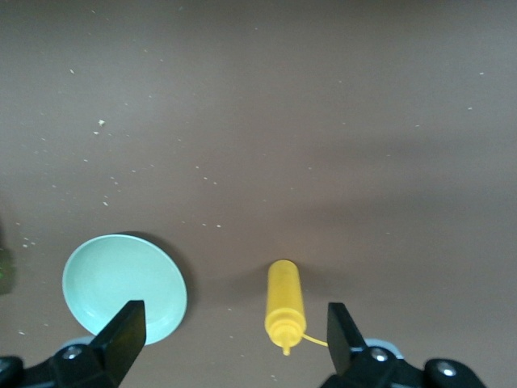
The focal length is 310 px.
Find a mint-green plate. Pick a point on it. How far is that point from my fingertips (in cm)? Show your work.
Where the fingertips would meet: at (240, 309), depth: about 16.4 cm
Mint-green plate: at (114, 270), depth: about 50.7 cm
Ahead = object depth - fingertip depth = 50.7 - 16.4 = 34.3 cm
Right of the fingertips: about -22.8 cm
Down from the fingertips: about 6.3 cm
Distance = sqrt(ahead^2 + right^2 + down^2) = sqrt(34.3^2 + (-22.8)^2 + 6.3^2) = 41.7 cm
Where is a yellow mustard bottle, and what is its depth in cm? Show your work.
Pixel: (286, 325)
Edge pixels: (266, 307), (303, 307)
Size in pixels = 303 - 266 = 37 px
Actual size: about 4.5 cm
Depth = focal length * actual size / size in pixels = 310 * 4.5 / 37 = 37.7 cm
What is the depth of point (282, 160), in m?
0.455
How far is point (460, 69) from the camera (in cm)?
41.7
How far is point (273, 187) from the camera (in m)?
0.466
